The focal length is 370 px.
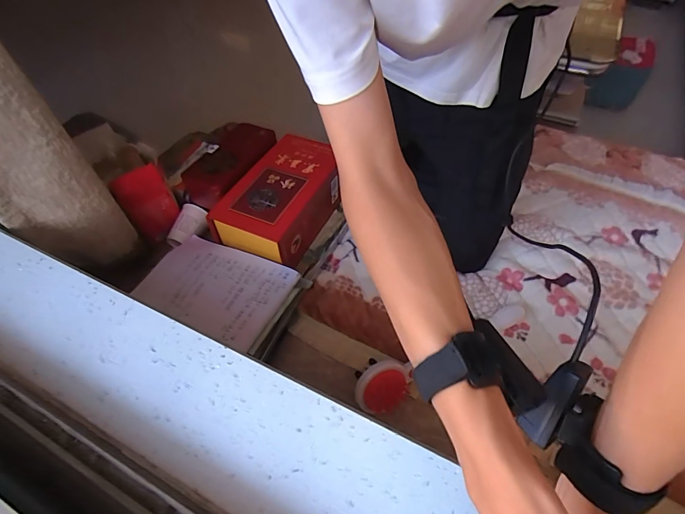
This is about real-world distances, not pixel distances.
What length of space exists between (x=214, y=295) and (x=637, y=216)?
0.904 metres

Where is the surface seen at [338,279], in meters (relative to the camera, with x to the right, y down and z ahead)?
(-0.008, 0.047, 0.756)

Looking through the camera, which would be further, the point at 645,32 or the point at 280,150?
the point at 645,32

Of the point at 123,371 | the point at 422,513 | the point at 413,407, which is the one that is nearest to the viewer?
the point at 422,513

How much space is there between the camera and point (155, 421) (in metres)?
0.362

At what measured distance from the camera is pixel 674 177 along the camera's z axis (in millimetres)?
855

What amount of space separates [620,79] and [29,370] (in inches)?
83.24

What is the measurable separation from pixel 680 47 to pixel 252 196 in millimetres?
2358

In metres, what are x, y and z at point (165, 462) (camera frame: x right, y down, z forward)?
(-0.163, 0.189, 0.341)

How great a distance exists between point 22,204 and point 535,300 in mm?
852

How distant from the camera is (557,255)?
0.771 metres

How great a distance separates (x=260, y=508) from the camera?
0.316 metres

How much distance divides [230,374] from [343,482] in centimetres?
15.3

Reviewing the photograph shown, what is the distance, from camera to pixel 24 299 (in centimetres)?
43.6

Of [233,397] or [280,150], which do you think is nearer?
[233,397]

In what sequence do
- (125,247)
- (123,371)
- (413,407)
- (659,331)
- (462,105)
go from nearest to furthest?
1. (659,331)
2. (123,371)
3. (462,105)
4. (413,407)
5. (125,247)

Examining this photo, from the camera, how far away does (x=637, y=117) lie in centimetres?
188.6

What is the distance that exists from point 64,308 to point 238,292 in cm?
27.7

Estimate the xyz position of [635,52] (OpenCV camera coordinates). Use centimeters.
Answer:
(118.6, -82.8, 150.1)

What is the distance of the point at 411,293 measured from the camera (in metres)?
0.258

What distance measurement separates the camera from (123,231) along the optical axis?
681mm

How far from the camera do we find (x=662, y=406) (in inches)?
7.55

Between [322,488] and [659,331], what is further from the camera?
[322,488]
